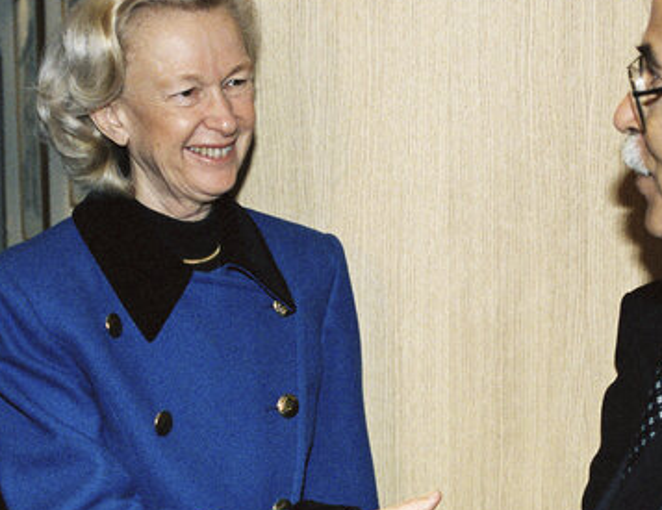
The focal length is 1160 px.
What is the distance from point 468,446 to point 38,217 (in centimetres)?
641

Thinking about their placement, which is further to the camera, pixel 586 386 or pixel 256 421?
pixel 586 386

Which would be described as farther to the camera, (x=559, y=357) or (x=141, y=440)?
(x=559, y=357)

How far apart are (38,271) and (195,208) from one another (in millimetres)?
258

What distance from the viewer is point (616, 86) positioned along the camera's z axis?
6.83 feet

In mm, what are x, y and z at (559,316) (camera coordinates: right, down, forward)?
(417, 111, 2094)

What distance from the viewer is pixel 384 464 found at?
6.82 ft

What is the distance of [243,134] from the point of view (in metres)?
1.75

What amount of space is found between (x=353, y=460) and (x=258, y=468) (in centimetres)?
20

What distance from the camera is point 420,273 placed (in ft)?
6.73

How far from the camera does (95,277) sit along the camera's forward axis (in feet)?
5.52

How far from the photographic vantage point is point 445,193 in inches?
80.7

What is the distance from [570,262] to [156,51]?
85 cm

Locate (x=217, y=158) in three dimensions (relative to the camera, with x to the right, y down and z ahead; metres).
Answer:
(-0.16, -0.14, 1.71)

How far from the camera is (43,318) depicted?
161cm

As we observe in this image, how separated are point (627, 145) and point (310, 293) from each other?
0.56m

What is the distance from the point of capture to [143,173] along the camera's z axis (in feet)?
5.81

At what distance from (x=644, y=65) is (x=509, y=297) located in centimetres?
75

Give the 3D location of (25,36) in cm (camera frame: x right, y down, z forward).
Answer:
(-213, -152, 844)

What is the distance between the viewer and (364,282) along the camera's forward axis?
6.75 ft

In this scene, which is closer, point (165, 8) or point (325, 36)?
point (165, 8)
